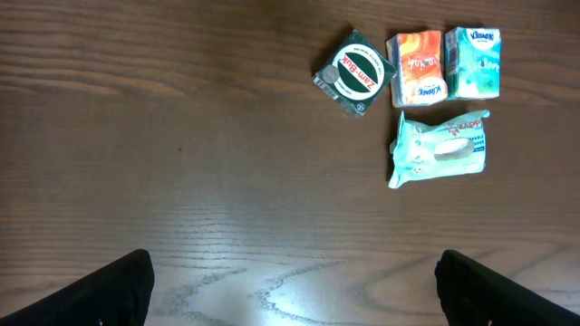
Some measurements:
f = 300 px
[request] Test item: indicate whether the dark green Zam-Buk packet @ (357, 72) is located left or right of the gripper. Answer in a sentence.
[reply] The lateral correction needed for the dark green Zam-Buk packet @ (357, 72) is to the right.
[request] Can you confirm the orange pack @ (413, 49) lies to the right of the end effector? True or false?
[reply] true
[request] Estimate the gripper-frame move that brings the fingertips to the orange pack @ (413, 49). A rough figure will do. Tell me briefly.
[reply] Go 124 mm right, 45 mm up and 250 mm forward.
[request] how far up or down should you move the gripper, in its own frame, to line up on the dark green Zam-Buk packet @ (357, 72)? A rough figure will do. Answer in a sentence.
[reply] The gripper's vertical error to the dark green Zam-Buk packet @ (357, 72), expressed in its own frame, is 24 mm up.
